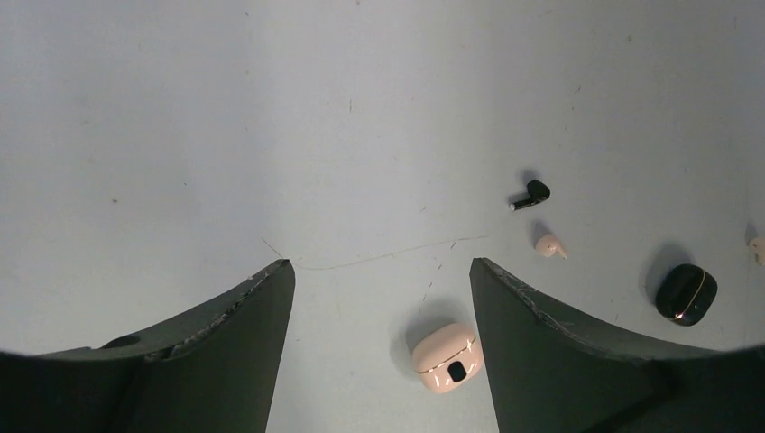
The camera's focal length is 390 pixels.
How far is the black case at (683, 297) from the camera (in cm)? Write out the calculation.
Physical span ≈ 5.3 cm
Endpoints: (670, 320), (701, 268)
Span in the image = √((701 - 670)² + (320 - 268)²) = 61 px
Distance = focal length × physical span / span in the image = 390 × 5.3 / 61 = 33.9 cm
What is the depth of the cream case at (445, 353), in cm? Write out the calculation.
Physical span ≈ 4.3 cm
Endpoints: (433, 333), (463, 381)
Span in the image = √((463 - 433)² + (381 - 333)²) = 57 px
Distance = focal length × physical span / span in the image = 390 × 4.3 / 57 = 29.4 cm
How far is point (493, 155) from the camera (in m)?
0.293
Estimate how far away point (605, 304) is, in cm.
34.0
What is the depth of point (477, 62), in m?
0.279
